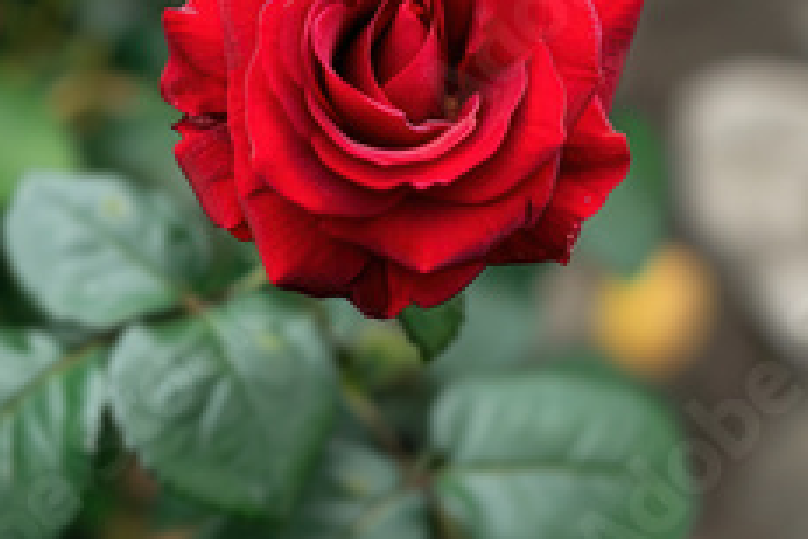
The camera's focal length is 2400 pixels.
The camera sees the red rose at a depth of 36 cm.
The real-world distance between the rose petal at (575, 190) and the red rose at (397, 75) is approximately 3 cm.
